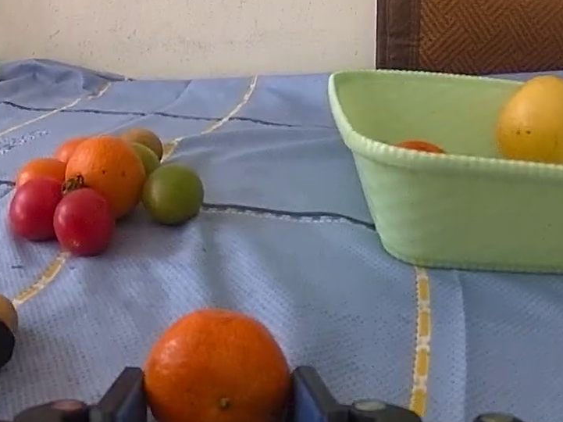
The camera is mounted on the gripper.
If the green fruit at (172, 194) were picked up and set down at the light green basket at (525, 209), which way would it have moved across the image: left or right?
right

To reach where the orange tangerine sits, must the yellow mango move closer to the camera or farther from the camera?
closer

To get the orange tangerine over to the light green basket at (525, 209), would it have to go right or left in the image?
right

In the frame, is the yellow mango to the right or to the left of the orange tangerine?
right

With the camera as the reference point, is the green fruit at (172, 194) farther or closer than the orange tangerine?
farther

